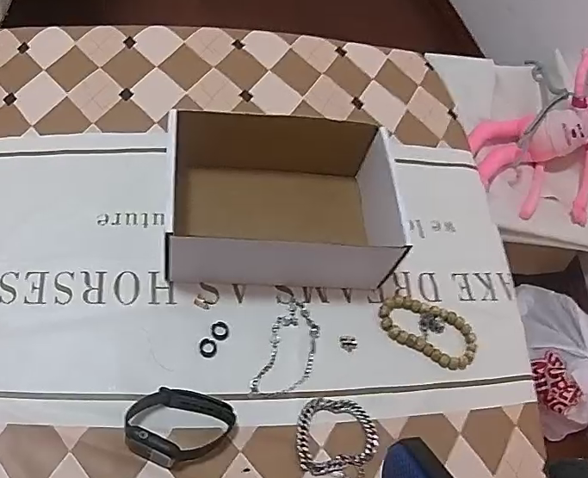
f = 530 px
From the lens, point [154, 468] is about 33.1 cm away.
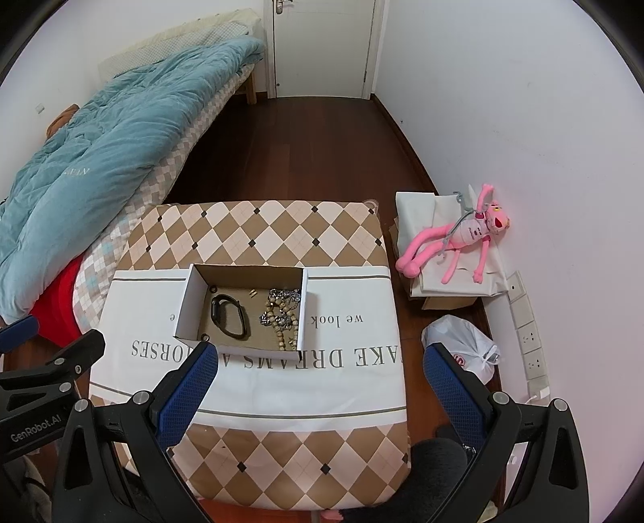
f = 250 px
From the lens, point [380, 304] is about 40.7 cm away.
